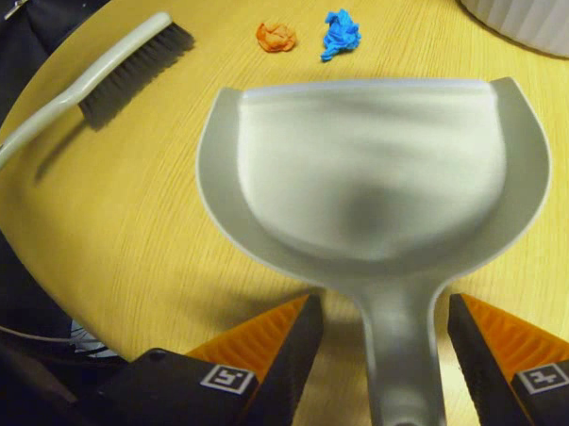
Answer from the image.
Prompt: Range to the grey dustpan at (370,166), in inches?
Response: Maybe 7.3 in.

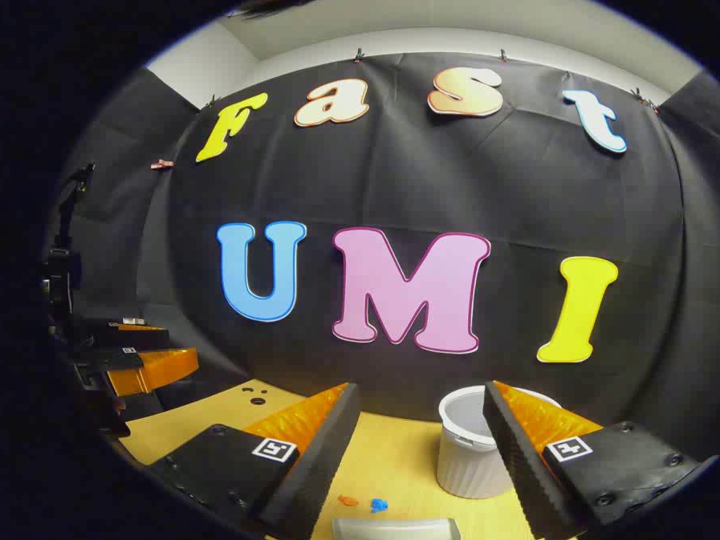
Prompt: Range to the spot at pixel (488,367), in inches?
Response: Maybe 19.6 in.

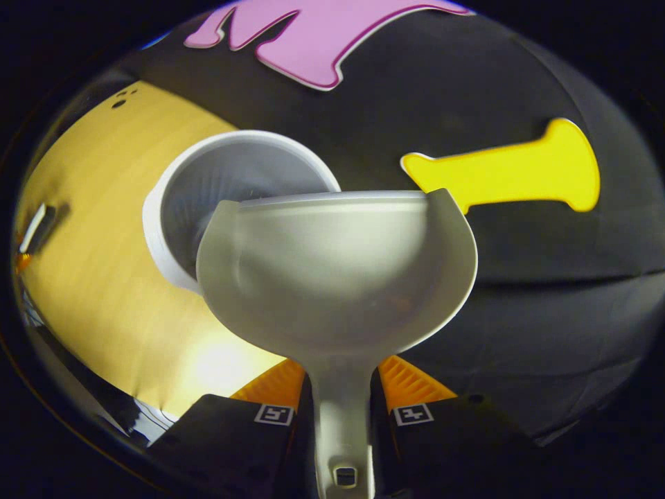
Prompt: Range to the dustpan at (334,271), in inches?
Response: Maybe 7.1 in.

